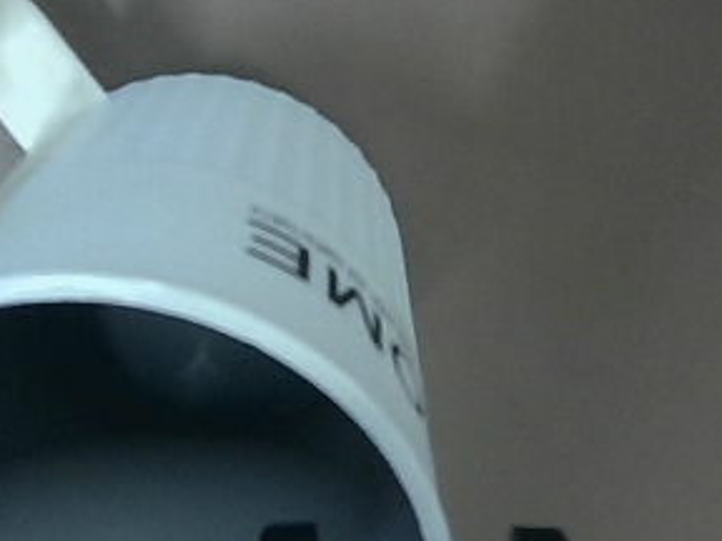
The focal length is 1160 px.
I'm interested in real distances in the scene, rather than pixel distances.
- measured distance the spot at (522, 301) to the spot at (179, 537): 0.080 metres
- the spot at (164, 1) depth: 0.207 metres
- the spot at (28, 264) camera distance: 0.129 metres
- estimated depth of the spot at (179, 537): 0.213 metres
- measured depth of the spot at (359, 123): 0.217 metres
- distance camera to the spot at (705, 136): 0.219 metres
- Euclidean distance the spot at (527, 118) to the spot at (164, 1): 0.071 metres
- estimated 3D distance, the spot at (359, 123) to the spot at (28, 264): 0.100 metres
